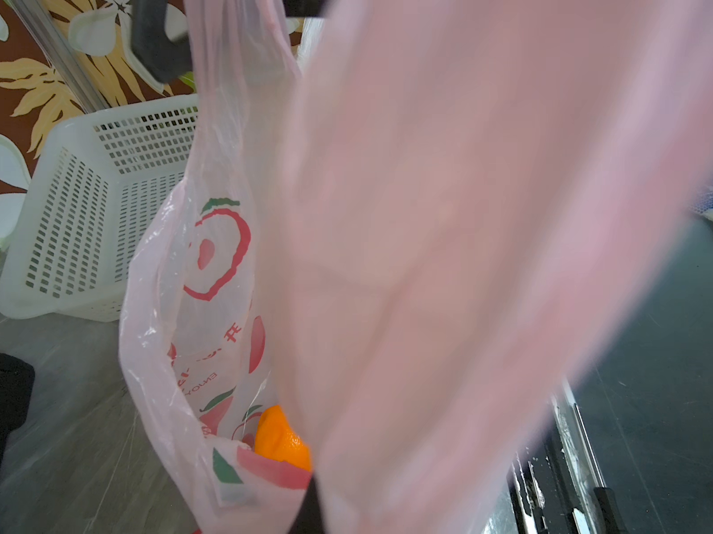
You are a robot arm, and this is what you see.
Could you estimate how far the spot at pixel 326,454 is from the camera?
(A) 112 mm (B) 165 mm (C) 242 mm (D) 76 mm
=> (D)
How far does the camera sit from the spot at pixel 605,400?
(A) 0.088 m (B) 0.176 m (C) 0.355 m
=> (C)
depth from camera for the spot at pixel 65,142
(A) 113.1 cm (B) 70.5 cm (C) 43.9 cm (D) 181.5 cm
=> (C)
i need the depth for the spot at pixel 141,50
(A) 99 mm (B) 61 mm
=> (A)
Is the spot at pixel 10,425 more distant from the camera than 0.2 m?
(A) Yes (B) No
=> (A)
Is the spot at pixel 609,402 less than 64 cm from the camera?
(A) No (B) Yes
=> (B)
